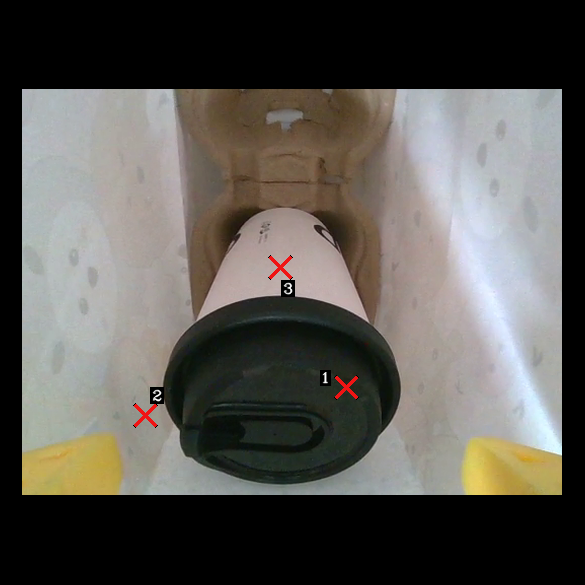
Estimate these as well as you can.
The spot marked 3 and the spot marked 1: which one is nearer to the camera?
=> spot marked 1
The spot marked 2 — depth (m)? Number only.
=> 0.157
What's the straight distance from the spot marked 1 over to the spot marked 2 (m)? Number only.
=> 0.083
